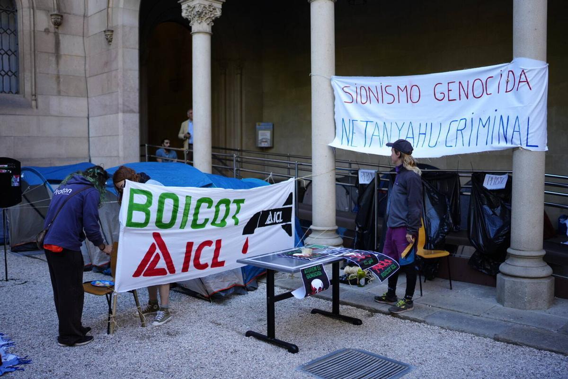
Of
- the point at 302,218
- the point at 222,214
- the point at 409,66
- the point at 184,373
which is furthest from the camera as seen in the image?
the point at 409,66

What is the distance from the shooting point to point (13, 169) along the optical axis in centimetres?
902

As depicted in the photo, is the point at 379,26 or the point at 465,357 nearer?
the point at 465,357

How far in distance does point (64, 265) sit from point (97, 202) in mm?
697

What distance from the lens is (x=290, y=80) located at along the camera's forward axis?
16.9 m

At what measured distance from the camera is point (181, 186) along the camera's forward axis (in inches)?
271

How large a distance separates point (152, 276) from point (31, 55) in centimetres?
930

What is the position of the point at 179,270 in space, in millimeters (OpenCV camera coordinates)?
(-1233, 959, 6328)

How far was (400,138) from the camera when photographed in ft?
23.9

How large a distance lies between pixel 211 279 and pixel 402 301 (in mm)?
2443

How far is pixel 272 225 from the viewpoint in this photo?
7527 mm

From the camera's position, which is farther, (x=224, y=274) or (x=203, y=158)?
(x=203, y=158)

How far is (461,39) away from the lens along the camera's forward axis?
1302 centimetres

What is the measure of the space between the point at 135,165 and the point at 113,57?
16.3ft

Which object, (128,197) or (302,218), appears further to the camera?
(302,218)

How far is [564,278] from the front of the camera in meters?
6.50

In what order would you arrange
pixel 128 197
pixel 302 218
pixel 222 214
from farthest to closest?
pixel 302 218 > pixel 222 214 > pixel 128 197

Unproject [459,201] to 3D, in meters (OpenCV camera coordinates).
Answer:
(2.50, 0.17, 7.62)

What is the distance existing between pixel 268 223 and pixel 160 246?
180 cm

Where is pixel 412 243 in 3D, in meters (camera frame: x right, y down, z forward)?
(1.44, 0.61, 6.02)

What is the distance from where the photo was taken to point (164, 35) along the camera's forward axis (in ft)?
77.9

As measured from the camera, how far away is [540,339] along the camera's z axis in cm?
523

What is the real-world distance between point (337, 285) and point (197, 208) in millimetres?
1912
